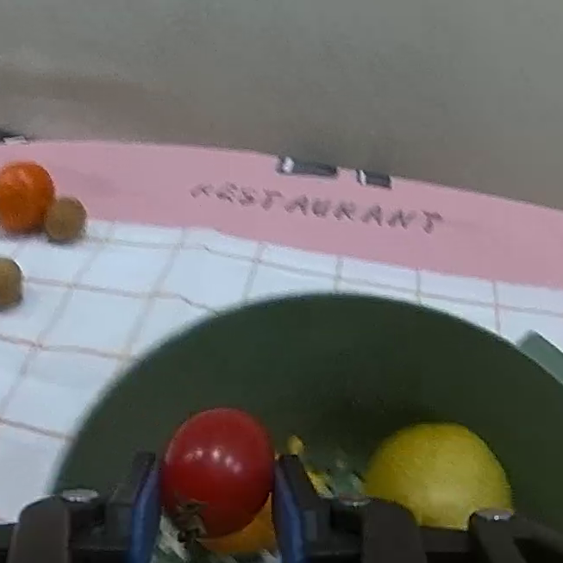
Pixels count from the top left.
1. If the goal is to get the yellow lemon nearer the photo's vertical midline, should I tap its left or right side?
right
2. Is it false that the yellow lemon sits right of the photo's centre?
no
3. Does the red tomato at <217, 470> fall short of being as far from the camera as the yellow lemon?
yes
